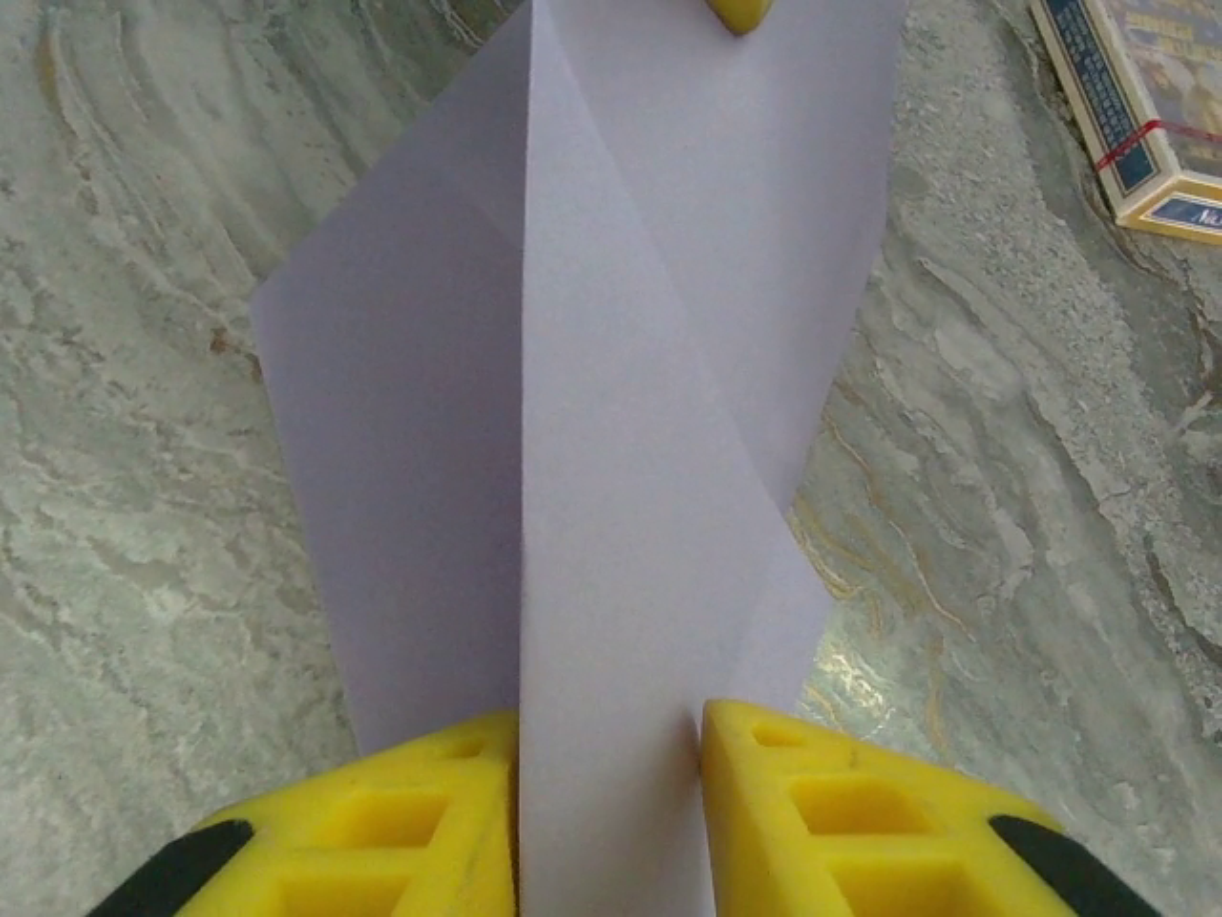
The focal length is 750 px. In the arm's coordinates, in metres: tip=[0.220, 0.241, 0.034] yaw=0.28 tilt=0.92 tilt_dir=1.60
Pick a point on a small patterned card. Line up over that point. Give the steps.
Small patterned card: pixel (1146, 106)
Spot straight below the gripper: (622, 741)
Error right in the picture ≈ 0.154 m
Error up in the picture ≈ 0.165 m
Picture right, in the arm's axes = (cos(yaw), sin(yaw)) = (cos(0.28), sin(0.28)) = (0.961, 0.276)
Picture up, in the arm's axes = (-sin(yaw), cos(yaw)) = (-0.276, 0.961)
Move = error right × picture right + error up × picture up = 0.154 × (0.961, 0.276) + 0.165 × (-0.276, 0.961) = (0.102, 0.201) m
Goal = tip + move = (0.220, 0.241) + (0.102, 0.201) = (0.322, 0.442) m
Length of the move = √(0.102² + 0.201²) = 0.225 m
Already lined up (within 0.02 m)? 0.225 ≥ 0.02, so no
